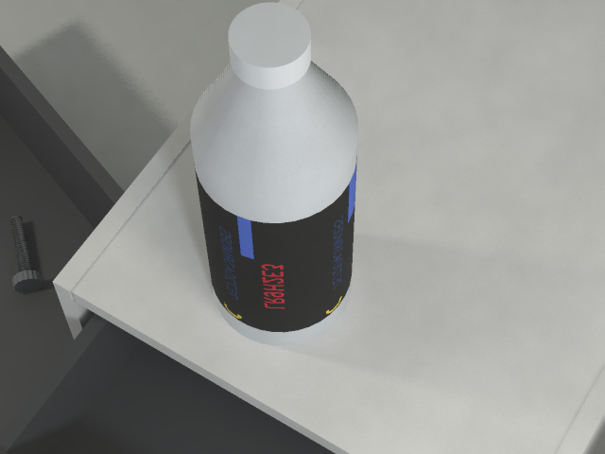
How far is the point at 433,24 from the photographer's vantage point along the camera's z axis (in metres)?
0.73

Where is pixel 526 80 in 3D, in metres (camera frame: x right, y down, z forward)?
(0.119, -0.078, 0.706)

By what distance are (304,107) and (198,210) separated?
0.18 meters

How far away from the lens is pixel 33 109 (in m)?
1.07

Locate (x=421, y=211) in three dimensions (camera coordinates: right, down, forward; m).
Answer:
(0.059, -0.008, 0.666)

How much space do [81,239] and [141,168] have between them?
0.285 feet

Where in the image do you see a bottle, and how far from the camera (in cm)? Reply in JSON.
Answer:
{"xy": [276, 182], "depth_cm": 51.0}

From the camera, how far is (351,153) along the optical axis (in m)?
0.52

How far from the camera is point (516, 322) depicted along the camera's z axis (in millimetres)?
634

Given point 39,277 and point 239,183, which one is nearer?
point 239,183

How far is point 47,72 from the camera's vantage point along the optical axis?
4.037 ft

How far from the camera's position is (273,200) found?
0.52 m

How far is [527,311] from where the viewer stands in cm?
63.7

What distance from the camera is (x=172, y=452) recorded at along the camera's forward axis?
68.5cm

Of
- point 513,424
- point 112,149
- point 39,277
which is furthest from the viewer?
point 112,149

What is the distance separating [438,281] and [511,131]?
97 millimetres

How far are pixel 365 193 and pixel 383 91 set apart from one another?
0.211 feet

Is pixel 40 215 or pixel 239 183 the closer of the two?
pixel 239 183
